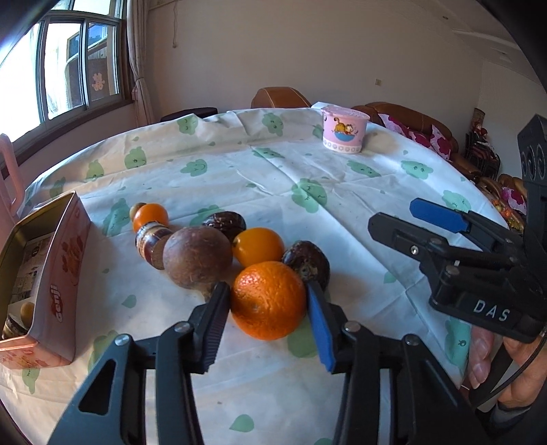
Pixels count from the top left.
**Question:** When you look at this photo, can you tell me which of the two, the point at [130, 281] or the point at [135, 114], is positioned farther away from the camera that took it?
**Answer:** the point at [135, 114]

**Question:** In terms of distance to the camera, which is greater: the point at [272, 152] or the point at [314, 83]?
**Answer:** the point at [314, 83]

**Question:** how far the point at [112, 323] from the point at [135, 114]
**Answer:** ~239 cm

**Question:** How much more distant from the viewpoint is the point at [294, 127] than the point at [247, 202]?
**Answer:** ~18 cm

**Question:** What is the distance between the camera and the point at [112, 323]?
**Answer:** ~11 cm

